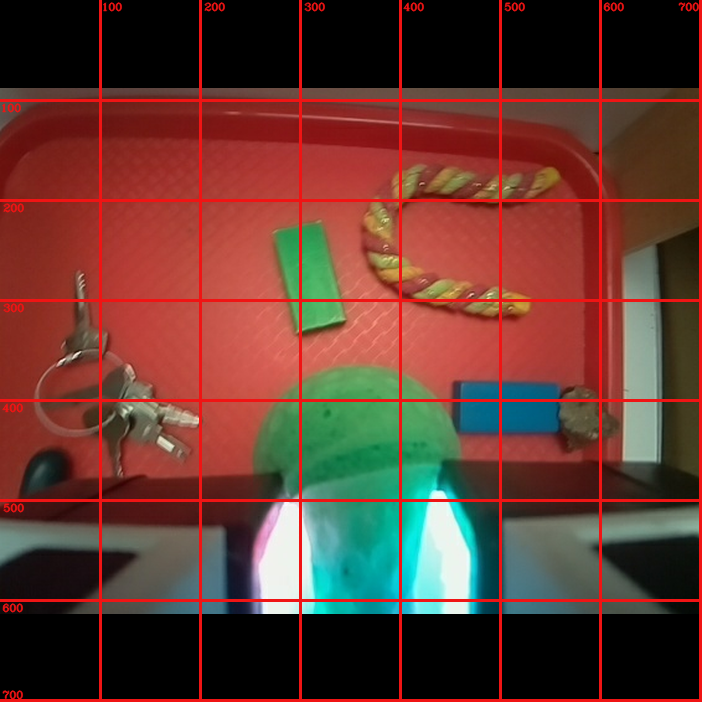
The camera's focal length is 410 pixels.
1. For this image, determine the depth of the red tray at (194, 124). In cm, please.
25.0
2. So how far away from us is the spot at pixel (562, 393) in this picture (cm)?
25.7
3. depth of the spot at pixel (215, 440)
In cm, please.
24.5
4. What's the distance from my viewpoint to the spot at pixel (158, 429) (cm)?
24.0
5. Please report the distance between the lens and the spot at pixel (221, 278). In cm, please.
25.1
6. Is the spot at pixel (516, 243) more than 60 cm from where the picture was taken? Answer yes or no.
no
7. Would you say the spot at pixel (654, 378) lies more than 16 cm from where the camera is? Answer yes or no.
yes
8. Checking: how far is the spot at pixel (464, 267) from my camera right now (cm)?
26.3
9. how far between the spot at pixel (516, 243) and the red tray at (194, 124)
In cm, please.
22.0
